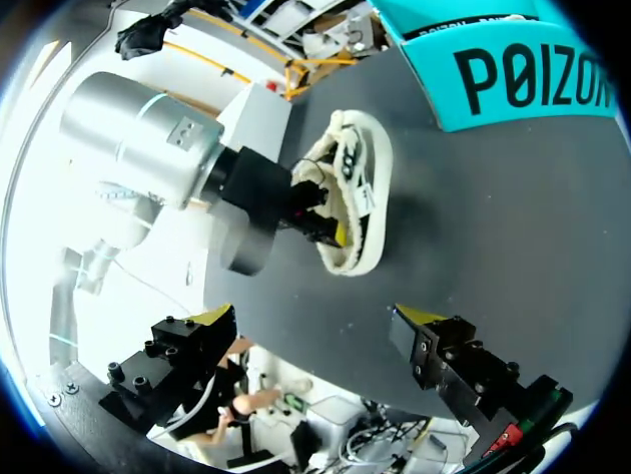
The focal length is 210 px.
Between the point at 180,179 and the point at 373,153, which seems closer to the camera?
the point at 180,179

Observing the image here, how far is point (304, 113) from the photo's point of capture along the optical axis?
482 mm

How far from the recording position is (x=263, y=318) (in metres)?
0.426

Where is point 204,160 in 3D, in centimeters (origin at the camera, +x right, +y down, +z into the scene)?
(-9.1, -6.2, 15.0)

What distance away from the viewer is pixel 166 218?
127.0 centimetres

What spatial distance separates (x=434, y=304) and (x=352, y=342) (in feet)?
0.424

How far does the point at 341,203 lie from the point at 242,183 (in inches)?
5.98

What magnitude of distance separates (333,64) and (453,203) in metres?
2.168

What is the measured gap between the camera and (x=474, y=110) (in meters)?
0.173

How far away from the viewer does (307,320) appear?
0.341 m

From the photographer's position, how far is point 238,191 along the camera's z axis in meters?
0.176

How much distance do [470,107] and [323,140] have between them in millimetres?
210

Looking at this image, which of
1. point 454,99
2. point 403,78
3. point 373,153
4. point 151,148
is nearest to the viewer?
point 151,148

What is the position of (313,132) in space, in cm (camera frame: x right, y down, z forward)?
(-0.3, -23.2, 43.5)

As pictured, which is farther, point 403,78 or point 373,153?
point 403,78

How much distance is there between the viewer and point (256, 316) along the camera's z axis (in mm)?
444

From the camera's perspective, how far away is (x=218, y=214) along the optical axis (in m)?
0.194

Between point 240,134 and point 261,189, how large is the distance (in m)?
0.335

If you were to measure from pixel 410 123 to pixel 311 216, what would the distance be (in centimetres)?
21.7

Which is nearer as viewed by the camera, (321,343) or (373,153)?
(373,153)

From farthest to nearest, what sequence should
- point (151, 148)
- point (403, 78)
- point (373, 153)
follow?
point (403, 78)
point (373, 153)
point (151, 148)

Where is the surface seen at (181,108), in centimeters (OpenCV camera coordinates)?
(-11.5, -11.0, 13.2)

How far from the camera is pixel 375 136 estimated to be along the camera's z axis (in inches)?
10.55
